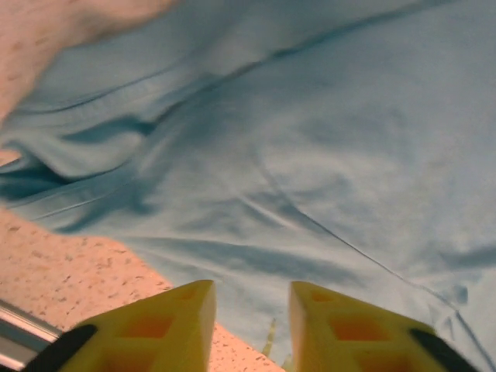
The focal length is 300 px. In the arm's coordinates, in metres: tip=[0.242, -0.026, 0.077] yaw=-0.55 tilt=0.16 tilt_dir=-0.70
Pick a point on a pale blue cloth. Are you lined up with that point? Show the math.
Pale blue cloth: pixel (266, 143)
Going straight down, the gripper lands at: (231, 188)
Error right in the image ≈ 0.017 m
Error up in the image ≈ 0.023 m
Image right, in the arm's axes = (cos(yaw), sin(yaw)) = (cos(-0.55), sin(-0.55)) = (0.853, -0.523)
Image up, in the arm's axes = (-sin(yaw), cos(yaw)) = (0.523, 0.853)
Move = error right × image right + error up × image up = 0.017 × (0.853, -0.523) + 0.023 × (0.523, 0.853) = (0.027, 0.011) m
Target = tip + move = (0.242, -0.026) + (0.027, 0.011) = (0.269, -0.015) m
Distance to move = √(0.027² + 0.011²) = 0.029 m
Lined up (within 0.02 m)? 0.029 ≥ 0.02, so no
